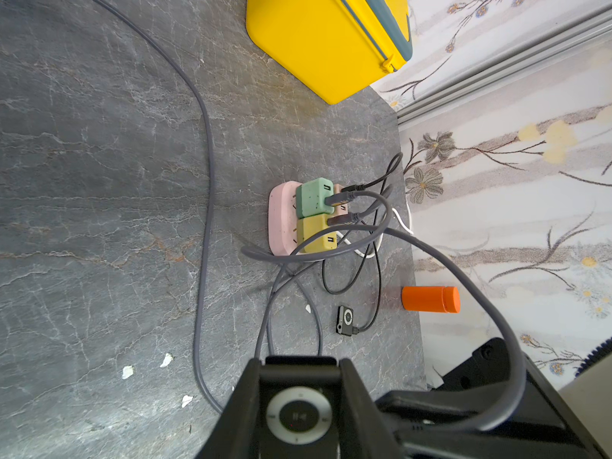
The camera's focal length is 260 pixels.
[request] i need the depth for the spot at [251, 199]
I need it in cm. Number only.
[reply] 32.2
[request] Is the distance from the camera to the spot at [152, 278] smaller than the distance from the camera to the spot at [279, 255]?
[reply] yes
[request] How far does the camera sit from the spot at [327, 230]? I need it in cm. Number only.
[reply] 30.1
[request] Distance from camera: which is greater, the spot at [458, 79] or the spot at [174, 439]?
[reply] spot at [458, 79]
